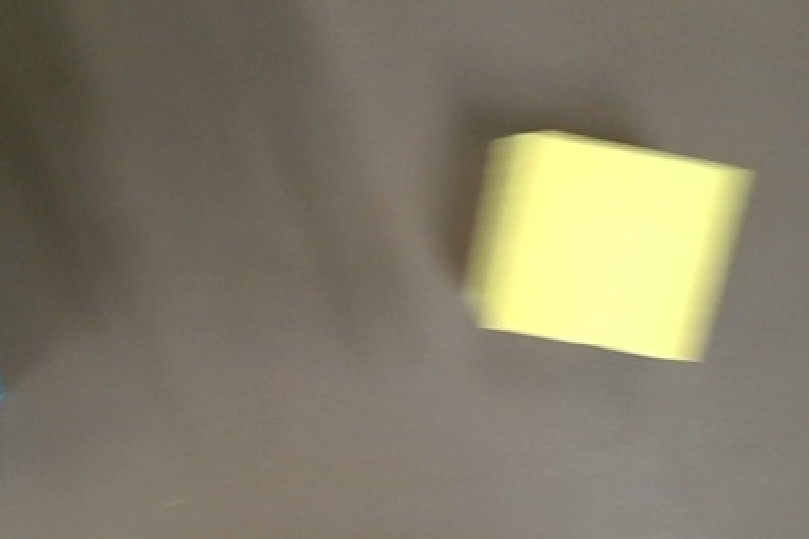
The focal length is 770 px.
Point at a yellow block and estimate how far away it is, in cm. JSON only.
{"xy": [603, 239], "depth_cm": 23.2}
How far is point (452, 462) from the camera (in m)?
0.310
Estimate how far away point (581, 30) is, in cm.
27.5
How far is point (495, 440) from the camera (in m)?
0.308
